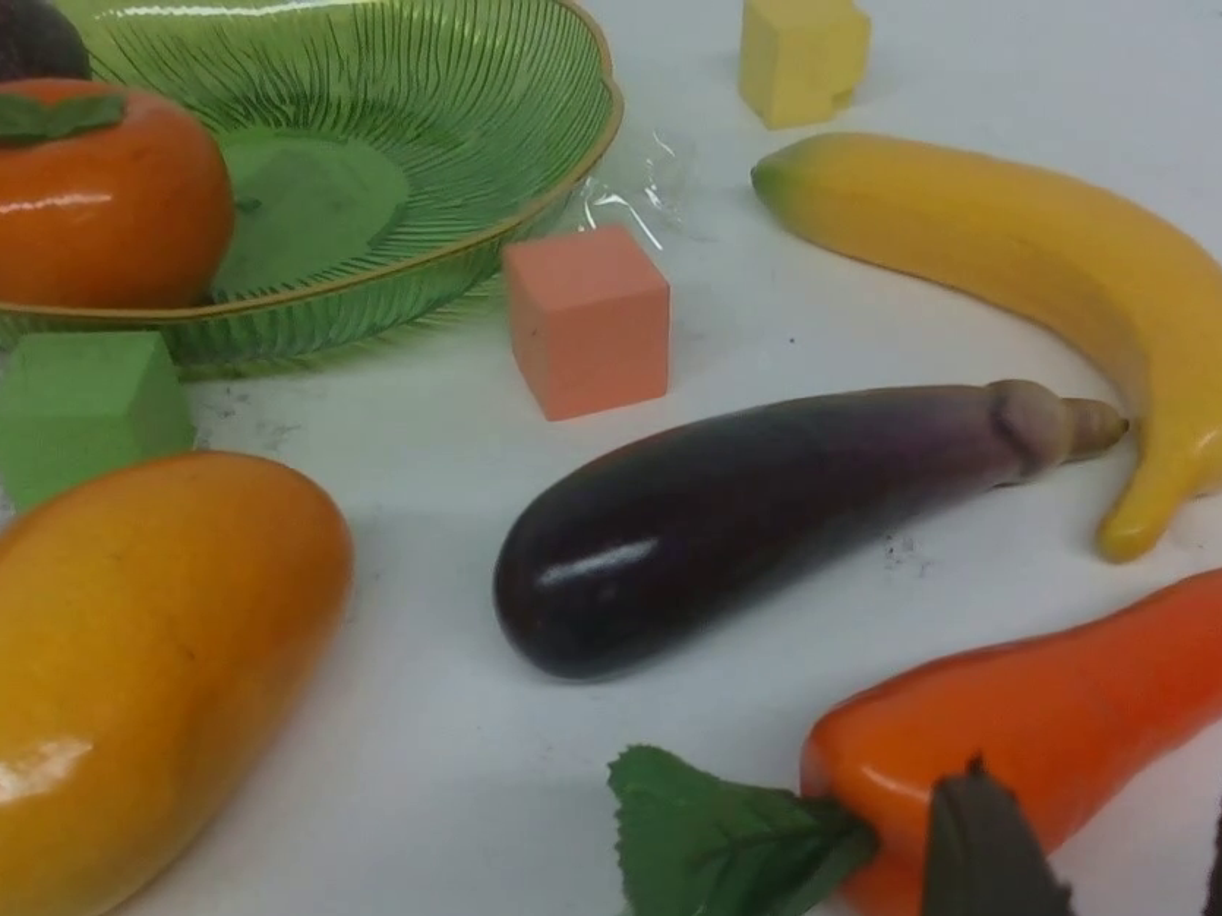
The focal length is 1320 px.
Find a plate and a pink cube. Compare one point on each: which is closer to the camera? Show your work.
Plate: at (411, 119), depth ≈ 47.7 cm
Pink cube: at (587, 287), depth ≈ 33.6 cm
Comparison: 33.6 < 47.7
Closer: pink cube
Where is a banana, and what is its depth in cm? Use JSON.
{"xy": [971, 221], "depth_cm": 37.2}
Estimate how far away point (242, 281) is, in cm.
41.1
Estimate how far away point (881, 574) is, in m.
0.310
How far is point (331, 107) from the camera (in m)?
0.486
